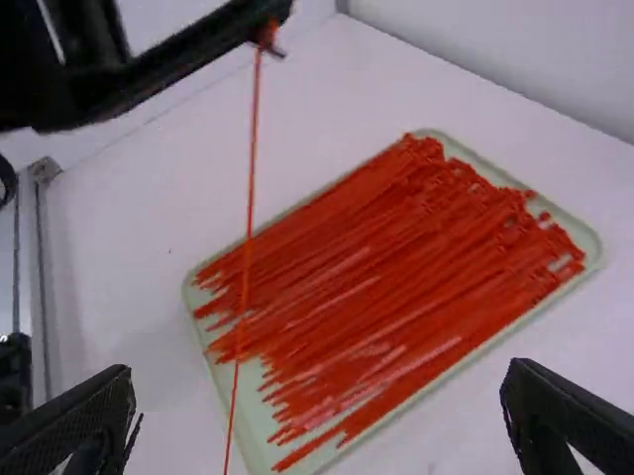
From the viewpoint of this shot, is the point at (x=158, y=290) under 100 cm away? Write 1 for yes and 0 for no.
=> 1
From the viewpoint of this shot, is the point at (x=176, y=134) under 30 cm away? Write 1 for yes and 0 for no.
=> 0
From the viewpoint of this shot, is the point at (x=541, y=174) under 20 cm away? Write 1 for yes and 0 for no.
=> 0
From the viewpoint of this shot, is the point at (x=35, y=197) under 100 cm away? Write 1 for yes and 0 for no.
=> 1
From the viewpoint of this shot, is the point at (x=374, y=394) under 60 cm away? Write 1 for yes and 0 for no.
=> 1
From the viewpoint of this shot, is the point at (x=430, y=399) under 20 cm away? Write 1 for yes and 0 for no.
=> 0
